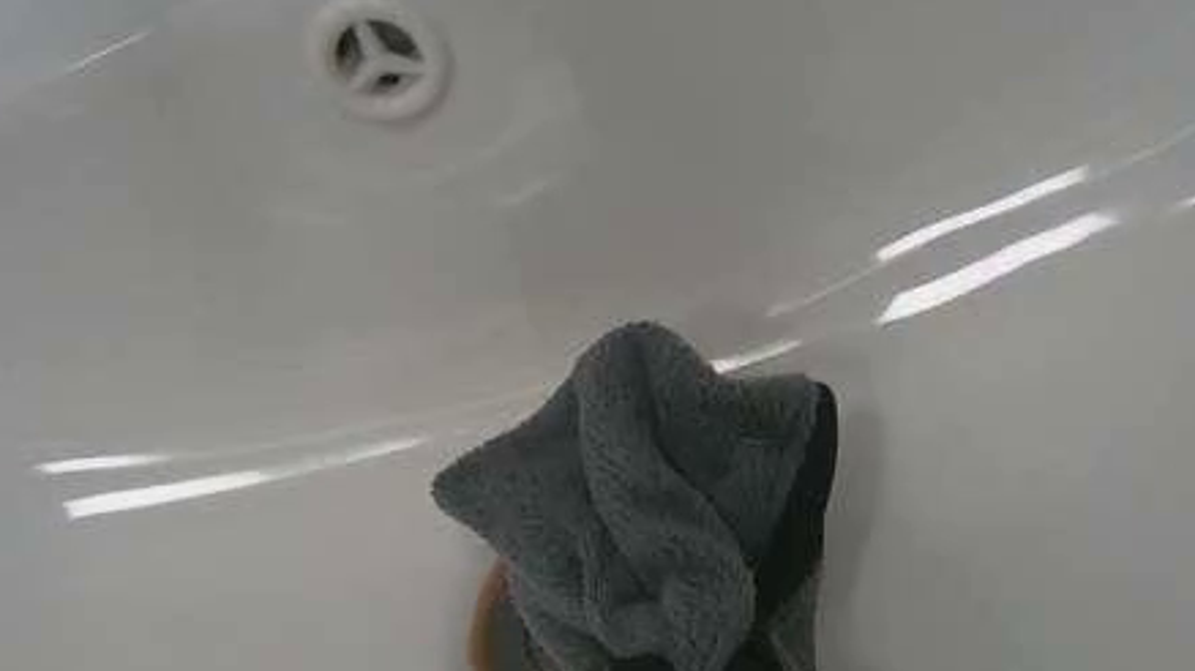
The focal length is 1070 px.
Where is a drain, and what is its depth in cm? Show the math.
Position in the image: (375, 53)
Edge pixels: (346, 3), (422, 116)
Size in the image = sqrt((422 - 346)^2 + (116 - 3)^2) = 136 px
Physical size ≈ 2.8 cm
Distance = focal length * physical size / size in the image = 1070 * 2.8 / 136 = 22.0 cm
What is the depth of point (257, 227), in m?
0.261
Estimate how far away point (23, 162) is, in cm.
25.1
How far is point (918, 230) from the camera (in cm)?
22.8
